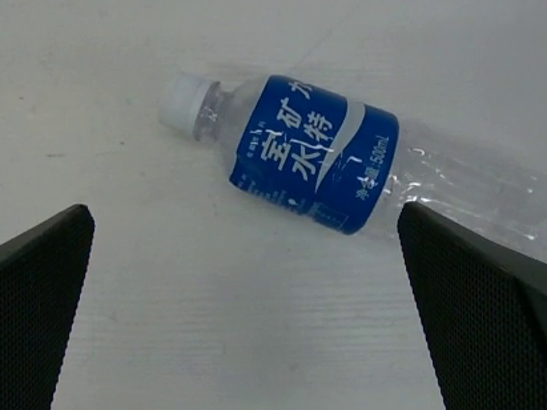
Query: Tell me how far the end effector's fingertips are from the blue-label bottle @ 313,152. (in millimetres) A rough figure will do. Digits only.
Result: 94
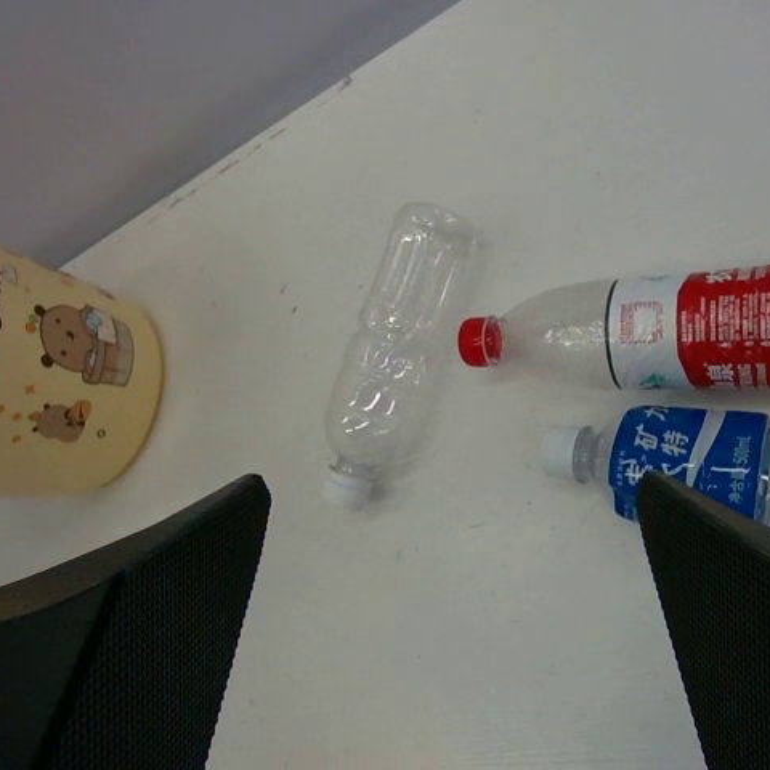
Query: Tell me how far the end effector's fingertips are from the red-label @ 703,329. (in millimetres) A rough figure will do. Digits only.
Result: 206
